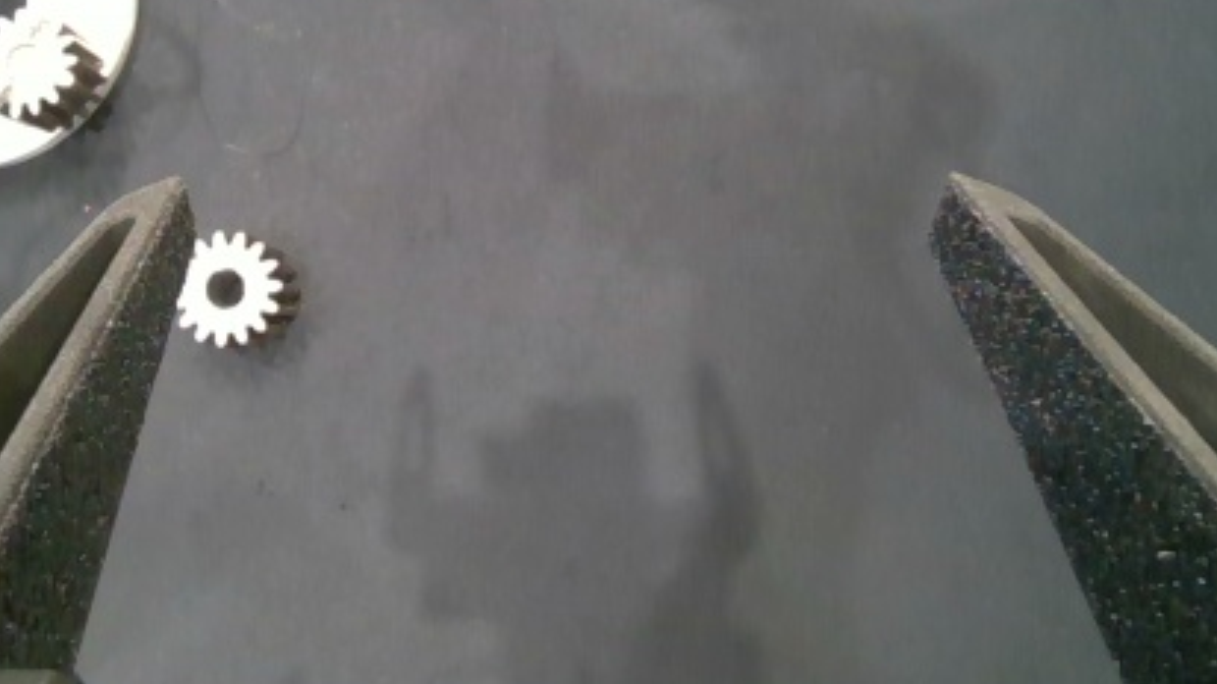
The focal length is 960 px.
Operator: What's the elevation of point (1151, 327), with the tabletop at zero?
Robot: ~0.260 meters
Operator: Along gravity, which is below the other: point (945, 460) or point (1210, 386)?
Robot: point (945, 460)
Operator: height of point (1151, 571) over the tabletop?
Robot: ~0.268 meters
